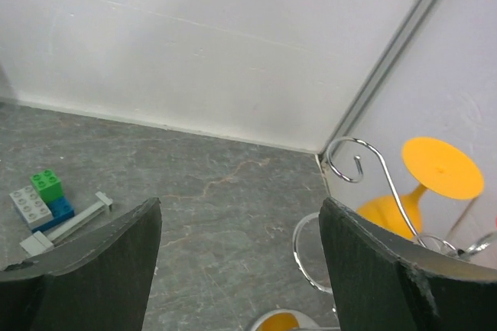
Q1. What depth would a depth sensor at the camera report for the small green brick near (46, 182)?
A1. 49.8 cm

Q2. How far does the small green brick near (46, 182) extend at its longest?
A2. 4.7 cm

